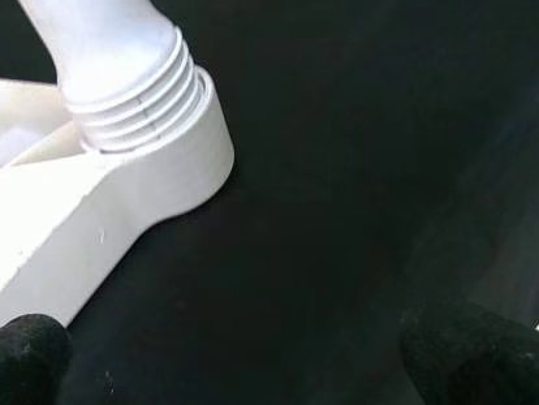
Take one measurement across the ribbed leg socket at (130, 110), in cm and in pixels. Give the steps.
Actual span ≈ 5.2 cm
Edges: (83, 142), (194, 67)
Span in the image = sqrt((194 - 83)^2 + (142 - 67)^2) = 134 px
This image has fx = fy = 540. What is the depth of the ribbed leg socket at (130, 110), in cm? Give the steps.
Depth = focal length * actual span / span in the image = 540 * 5.2 / 134 = 21.0 cm
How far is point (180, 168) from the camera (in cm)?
21.5
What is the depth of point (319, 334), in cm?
19.2
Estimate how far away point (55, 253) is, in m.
0.204
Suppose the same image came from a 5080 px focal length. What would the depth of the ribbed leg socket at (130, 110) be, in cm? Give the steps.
Depth = focal length * actual span / span in the image = 5080 * 5.2 / 134 = 197.1 cm
